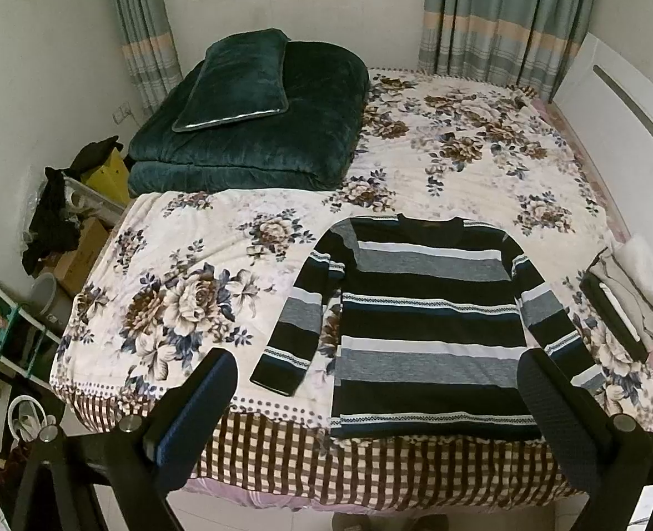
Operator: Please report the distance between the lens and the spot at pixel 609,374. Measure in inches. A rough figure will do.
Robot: about 23in
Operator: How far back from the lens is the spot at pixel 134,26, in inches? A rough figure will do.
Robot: about 56in
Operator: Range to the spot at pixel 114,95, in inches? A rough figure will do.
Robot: about 68in
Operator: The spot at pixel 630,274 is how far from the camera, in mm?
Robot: about 636mm
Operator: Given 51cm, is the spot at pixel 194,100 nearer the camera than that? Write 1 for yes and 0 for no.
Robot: 0
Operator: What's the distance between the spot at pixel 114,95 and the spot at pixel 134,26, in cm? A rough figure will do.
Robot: about 48cm
